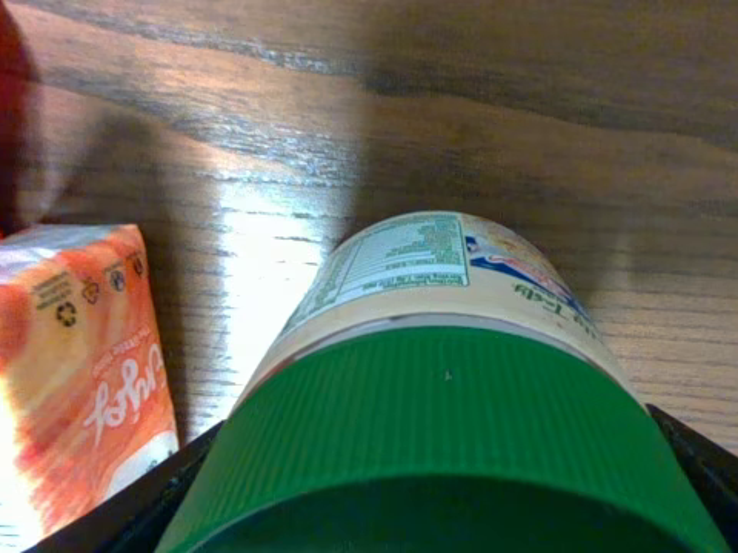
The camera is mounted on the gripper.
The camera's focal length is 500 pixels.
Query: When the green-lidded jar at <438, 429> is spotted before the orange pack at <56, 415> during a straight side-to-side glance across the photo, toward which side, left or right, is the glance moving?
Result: left
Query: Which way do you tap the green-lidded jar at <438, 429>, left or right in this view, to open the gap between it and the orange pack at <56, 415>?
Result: right
